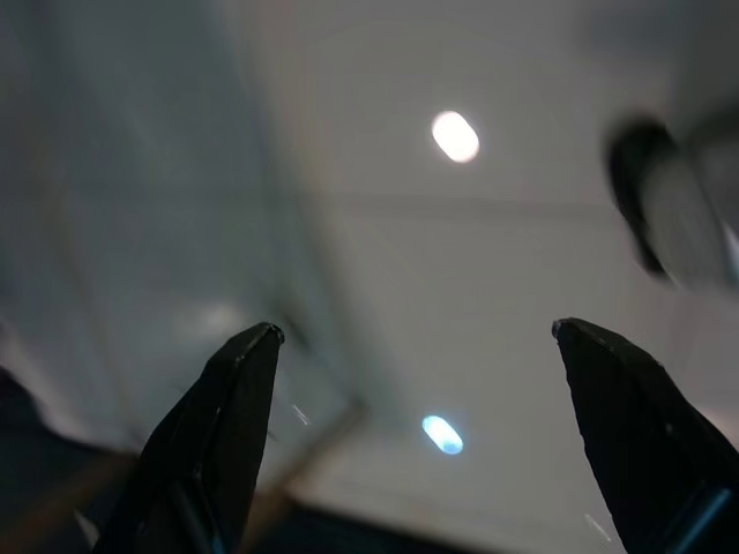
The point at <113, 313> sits 1057 mm from the camera.
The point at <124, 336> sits 1084 mm from the camera.
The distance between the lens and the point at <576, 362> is 102 mm.
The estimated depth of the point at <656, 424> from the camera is 73 mm.
